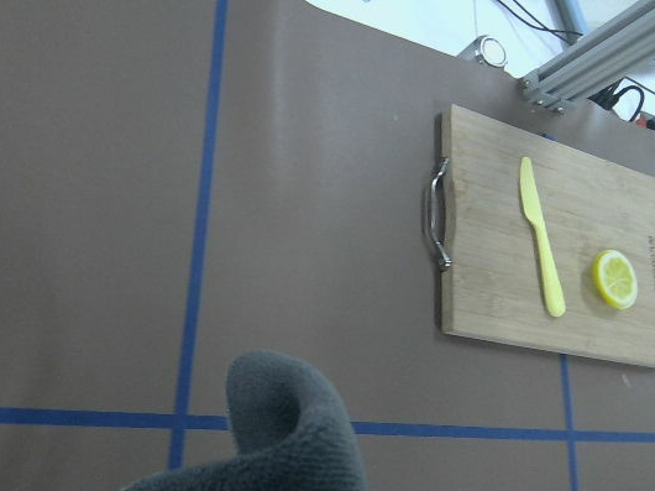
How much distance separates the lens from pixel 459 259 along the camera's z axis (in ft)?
1.815

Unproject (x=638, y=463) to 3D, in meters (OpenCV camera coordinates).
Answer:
(0.331, 0.232, 0.620)

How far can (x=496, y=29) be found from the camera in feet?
2.830

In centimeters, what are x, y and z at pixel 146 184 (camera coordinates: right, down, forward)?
(-14.1, -4.7, 44.3)

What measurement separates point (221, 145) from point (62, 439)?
256 mm

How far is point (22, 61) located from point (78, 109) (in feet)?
0.170

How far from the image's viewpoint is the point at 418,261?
549 mm

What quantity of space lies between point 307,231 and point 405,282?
10.8cm

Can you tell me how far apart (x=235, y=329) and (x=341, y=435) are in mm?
309

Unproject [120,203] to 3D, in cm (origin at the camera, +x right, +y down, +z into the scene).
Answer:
(-15.6, -3.2, 42.9)

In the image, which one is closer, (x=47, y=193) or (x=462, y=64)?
(x=47, y=193)

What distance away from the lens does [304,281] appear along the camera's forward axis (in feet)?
1.596

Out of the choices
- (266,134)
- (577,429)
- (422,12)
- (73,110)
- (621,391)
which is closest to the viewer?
(73,110)

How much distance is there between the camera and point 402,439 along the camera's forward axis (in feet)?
1.610

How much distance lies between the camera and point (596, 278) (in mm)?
620

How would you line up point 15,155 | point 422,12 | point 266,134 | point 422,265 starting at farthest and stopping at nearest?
point 422,12 → point 422,265 → point 266,134 → point 15,155

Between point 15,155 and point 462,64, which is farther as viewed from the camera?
point 462,64

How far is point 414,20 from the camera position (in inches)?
30.96

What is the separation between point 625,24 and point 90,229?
0.529 metres

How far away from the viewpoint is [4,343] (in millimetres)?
367

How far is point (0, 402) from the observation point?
35.7 centimetres

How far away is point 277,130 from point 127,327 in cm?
21.7

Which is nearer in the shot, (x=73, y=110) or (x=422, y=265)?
(x=73, y=110)
